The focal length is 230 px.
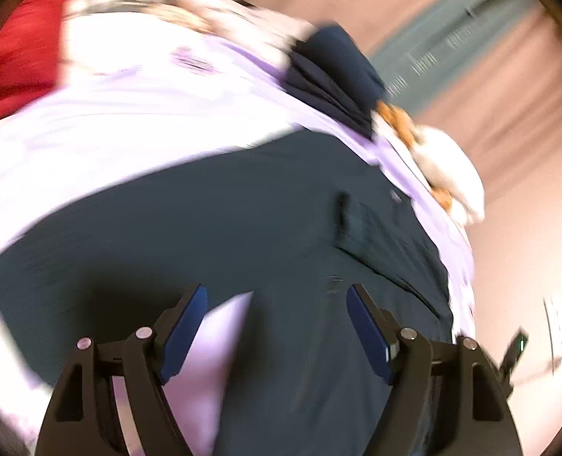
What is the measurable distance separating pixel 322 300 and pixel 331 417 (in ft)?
0.45

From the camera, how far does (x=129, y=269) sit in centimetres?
14.9

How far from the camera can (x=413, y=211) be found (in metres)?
0.59

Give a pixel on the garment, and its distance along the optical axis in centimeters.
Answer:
[279,215], 26.7 centimeters

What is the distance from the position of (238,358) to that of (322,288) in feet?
0.43

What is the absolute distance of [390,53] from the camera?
2.937 ft

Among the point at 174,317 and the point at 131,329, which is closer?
the point at 174,317

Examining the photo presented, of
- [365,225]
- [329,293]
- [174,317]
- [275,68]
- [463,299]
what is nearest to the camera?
[174,317]

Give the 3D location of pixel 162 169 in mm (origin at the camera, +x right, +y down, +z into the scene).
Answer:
(-127, -63, 219)

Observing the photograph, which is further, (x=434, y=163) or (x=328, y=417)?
(x=434, y=163)

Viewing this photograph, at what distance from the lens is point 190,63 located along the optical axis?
0.37m

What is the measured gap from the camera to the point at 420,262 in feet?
1.52

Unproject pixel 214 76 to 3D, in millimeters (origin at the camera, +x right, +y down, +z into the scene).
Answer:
(-139, -321, 396)

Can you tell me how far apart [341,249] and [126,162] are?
300mm

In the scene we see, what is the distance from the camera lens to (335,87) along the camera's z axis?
0.54 meters

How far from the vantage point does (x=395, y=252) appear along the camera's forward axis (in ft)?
1.34

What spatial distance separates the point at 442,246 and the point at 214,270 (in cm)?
81.5

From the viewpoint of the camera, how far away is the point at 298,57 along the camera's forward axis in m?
0.54
